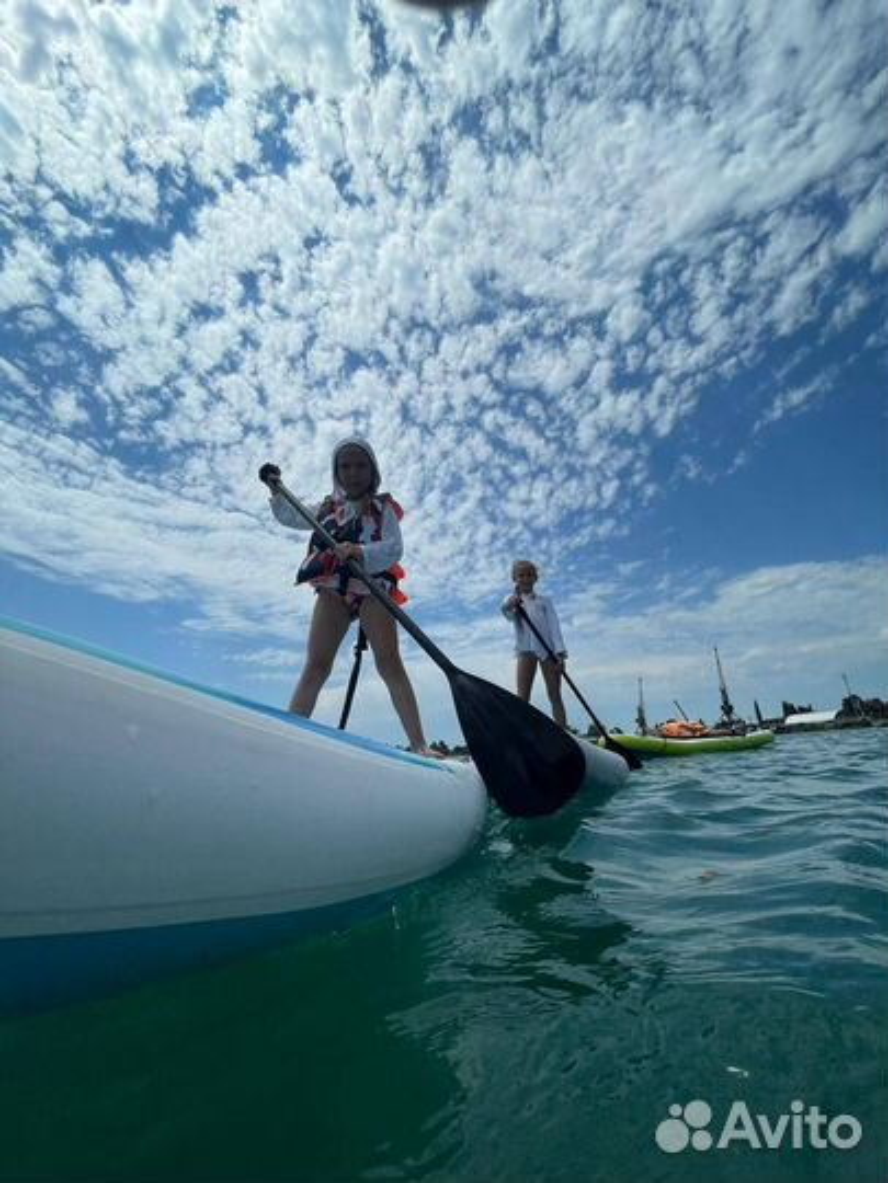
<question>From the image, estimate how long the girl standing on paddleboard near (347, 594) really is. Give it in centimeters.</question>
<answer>Approx. 118 centimeters</answer>
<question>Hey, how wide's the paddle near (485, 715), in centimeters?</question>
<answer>Approx. 20 centimeters</answer>
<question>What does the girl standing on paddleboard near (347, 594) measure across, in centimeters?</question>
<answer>Approx. 40 centimeters</answer>
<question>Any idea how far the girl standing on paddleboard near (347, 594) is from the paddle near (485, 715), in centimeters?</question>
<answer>Approx. 69 centimeters</answer>
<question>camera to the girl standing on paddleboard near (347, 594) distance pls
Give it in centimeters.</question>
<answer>Approx. 277 centimeters</answer>
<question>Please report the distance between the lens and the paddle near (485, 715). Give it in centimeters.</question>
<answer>Approx. 252 centimeters</answer>
